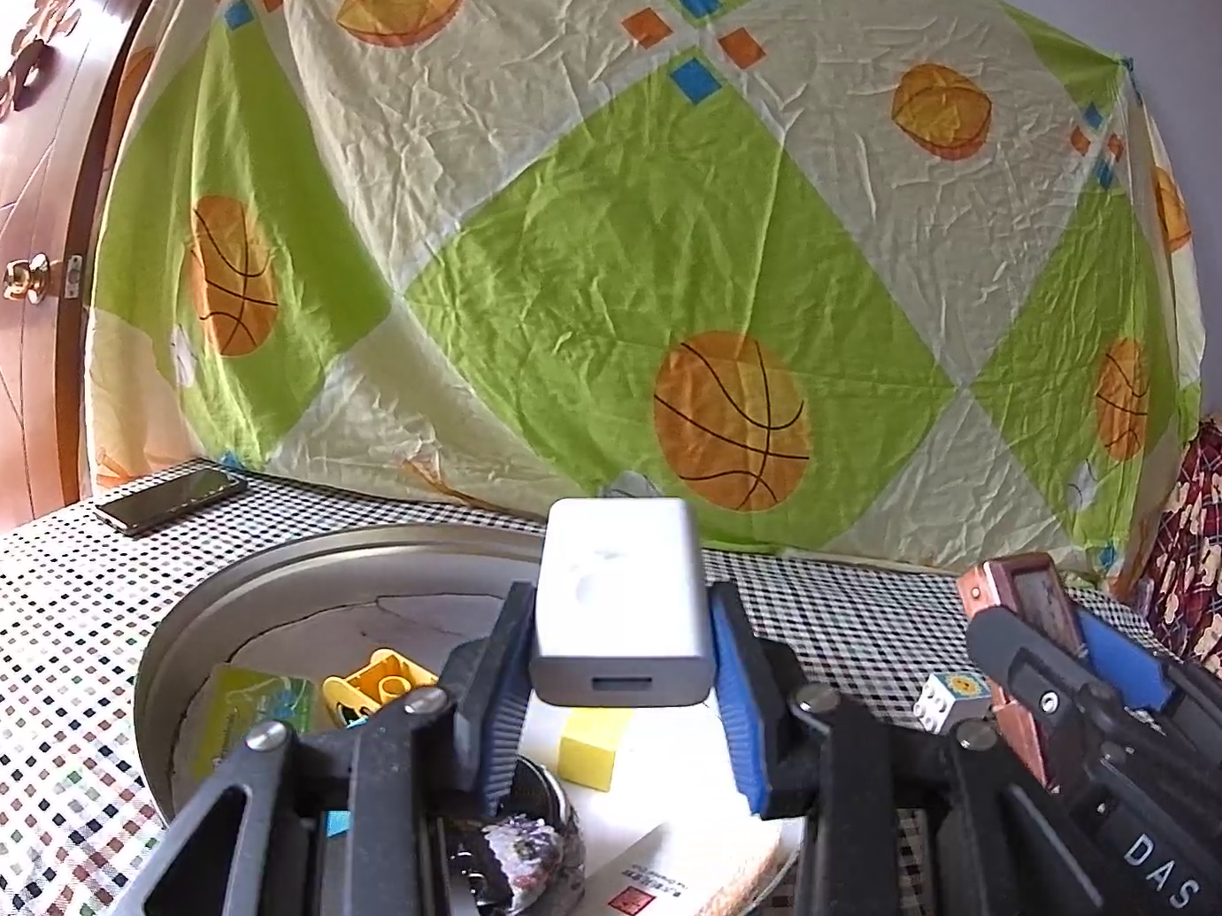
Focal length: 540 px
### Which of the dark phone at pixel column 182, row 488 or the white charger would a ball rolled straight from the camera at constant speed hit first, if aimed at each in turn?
The white charger.

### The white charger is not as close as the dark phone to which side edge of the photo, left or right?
Left.

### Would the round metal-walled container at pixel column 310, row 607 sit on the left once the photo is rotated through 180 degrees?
No.

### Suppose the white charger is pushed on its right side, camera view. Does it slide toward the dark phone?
Yes.

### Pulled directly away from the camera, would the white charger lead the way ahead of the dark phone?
No.

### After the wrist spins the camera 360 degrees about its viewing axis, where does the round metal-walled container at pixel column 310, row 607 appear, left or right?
Left.

